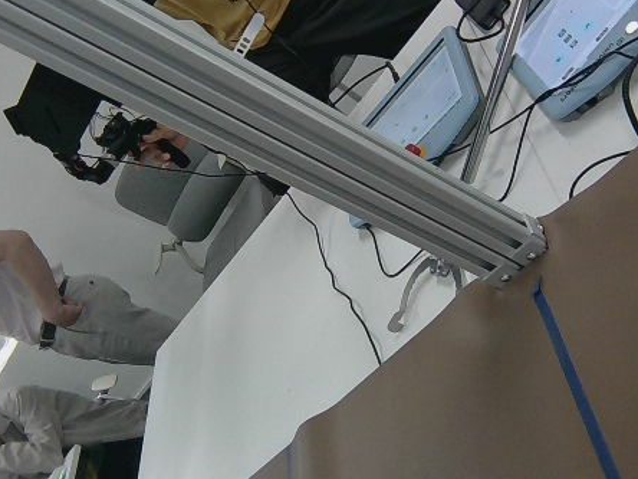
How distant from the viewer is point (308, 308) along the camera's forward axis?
114.8cm

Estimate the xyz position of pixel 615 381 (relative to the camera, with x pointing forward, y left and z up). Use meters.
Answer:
(0.475, -0.213, -0.102)

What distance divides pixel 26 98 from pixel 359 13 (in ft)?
2.36

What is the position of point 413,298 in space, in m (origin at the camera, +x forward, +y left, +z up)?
(0.900, -0.128, -0.080)

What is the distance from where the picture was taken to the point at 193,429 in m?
1.38

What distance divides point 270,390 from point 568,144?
657mm

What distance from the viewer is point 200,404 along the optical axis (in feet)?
4.56

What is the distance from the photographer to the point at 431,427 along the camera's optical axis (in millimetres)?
619

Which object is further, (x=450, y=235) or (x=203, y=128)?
(x=450, y=235)

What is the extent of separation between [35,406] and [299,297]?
1.54m

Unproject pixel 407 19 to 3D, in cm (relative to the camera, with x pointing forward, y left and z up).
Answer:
(146.5, -19.7, 49.0)

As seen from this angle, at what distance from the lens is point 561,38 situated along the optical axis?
79.2 cm

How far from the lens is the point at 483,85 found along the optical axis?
0.94 m

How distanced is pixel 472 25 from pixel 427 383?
0.62m

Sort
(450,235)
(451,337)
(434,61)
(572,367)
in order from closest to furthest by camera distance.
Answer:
(572,367) → (450,235) → (451,337) → (434,61)

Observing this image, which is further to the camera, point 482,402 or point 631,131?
point 631,131

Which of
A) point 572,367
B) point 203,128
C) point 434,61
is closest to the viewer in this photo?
point 203,128

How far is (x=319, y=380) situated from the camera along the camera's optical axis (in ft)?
3.37

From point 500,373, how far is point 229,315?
944 mm

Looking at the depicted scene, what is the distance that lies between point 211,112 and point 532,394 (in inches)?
13.13

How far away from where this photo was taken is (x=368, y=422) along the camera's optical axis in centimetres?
70.6

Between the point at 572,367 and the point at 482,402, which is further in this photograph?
the point at 482,402

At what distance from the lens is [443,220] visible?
542mm
